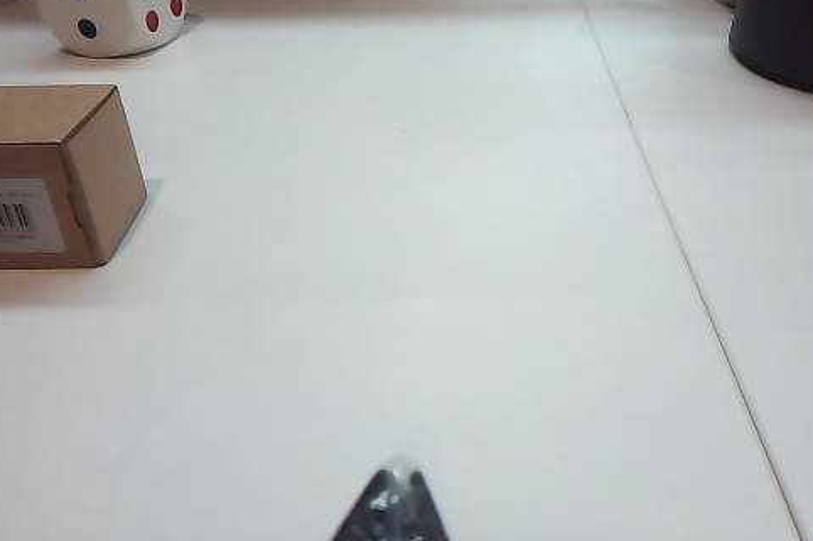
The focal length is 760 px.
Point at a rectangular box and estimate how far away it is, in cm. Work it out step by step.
Position in the image: (31, 176)
Endpoints: (30, 87), (33, 267)
Size in the image = √((33 - 30)² + (267 - 87)²) = 180 px
Real size ≈ 8.9 cm
Distance = focal length × real size / size in the image = 760 × 8.9 / 180 = 37.6 cm
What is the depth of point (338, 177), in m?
0.44
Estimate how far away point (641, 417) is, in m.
0.29
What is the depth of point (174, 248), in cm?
38.2
